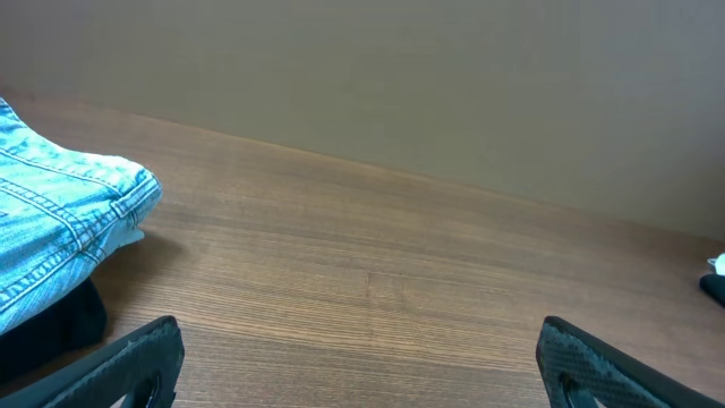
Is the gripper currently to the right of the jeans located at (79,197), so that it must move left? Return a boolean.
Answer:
true
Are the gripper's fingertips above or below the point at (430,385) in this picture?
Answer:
above
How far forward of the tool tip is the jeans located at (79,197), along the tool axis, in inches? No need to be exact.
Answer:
6 inches
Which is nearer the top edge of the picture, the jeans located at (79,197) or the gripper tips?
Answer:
the jeans located at (79,197)
